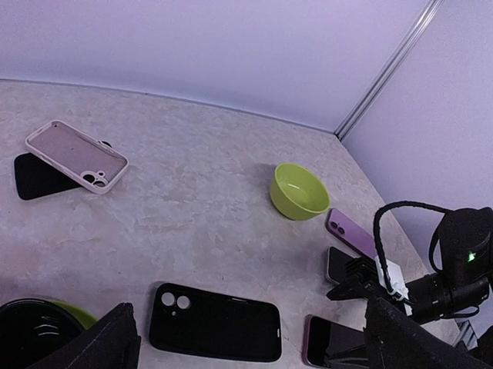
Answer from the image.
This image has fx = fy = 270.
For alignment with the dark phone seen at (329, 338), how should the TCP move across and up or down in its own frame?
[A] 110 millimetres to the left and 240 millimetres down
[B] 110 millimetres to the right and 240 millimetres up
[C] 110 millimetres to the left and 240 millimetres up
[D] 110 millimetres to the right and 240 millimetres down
D
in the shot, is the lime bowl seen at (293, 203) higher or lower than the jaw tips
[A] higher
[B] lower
A
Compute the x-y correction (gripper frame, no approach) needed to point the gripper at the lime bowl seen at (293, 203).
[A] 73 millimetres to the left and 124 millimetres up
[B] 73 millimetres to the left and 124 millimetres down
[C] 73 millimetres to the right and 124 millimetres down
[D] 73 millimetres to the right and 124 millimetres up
C
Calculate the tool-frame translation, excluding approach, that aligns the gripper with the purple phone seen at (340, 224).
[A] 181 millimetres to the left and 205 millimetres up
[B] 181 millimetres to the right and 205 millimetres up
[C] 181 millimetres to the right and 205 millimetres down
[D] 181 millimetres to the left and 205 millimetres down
C
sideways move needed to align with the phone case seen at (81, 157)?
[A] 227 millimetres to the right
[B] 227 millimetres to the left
B
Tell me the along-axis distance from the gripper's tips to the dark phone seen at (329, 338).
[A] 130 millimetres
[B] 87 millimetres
A
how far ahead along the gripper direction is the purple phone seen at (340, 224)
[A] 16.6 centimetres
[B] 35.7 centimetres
B
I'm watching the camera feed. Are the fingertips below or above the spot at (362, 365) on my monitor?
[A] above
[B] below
A
